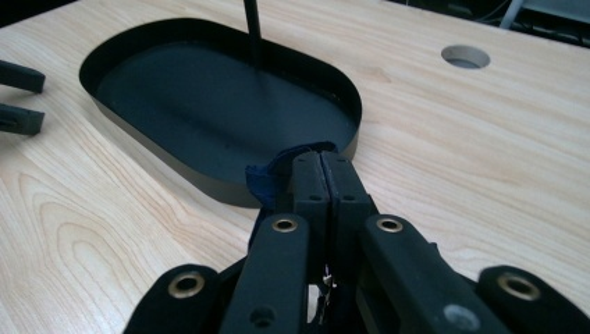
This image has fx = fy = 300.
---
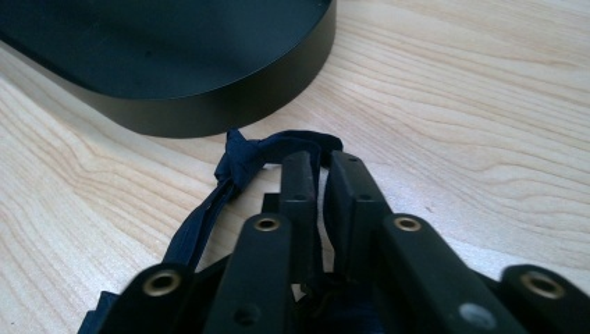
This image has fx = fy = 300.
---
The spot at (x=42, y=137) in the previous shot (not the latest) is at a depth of 276 millimeters.
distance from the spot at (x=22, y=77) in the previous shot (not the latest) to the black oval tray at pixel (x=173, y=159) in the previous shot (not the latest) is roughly 222 millimeters
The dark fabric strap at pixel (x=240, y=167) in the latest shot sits 112 millimeters from the camera.
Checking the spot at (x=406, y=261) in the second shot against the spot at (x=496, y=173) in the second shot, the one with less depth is the spot at (x=406, y=261) in the second shot.
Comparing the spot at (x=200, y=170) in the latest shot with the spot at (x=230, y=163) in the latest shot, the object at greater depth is the spot at (x=200, y=170) in the latest shot.
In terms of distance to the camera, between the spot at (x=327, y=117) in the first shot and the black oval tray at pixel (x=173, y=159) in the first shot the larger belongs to the spot at (x=327, y=117) in the first shot.
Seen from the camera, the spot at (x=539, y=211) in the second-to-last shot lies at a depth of 203 millimeters.
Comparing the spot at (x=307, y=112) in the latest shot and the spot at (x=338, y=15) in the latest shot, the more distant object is the spot at (x=338, y=15) in the latest shot.
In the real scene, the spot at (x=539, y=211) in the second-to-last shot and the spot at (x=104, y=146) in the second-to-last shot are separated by 340 millimeters, point to point.
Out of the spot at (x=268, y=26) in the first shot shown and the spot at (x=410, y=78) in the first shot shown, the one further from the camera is the spot at (x=268, y=26) in the first shot shown.
